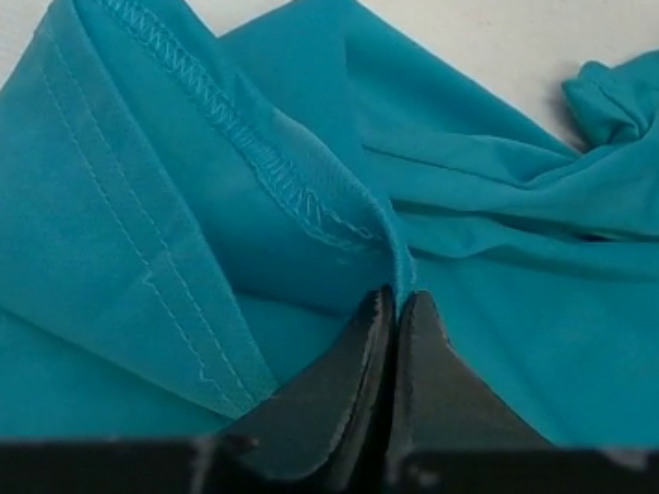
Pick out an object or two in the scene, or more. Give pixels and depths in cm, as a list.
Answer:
- stitched hem (195, 84): 19.2 cm

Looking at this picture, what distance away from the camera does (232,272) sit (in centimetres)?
20.5

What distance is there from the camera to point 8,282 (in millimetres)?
200

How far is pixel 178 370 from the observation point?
0.192 metres

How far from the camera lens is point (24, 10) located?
25.2cm

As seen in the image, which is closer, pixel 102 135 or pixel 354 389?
pixel 354 389

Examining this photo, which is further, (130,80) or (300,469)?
(130,80)

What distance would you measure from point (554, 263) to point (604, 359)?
49 mm

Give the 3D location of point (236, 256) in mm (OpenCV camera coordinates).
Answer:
(-24, 2, 200)

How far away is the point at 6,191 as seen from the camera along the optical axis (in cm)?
19.6

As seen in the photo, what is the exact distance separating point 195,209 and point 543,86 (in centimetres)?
19.5

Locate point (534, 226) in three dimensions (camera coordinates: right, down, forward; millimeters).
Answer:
(84, -8, 292)

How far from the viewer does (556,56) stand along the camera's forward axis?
328mm

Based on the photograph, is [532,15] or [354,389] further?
[532,15]

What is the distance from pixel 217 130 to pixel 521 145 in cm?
15.0

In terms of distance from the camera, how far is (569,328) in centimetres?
29.8

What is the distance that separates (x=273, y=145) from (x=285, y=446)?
12.2 cm

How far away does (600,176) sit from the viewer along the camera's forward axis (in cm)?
28.8
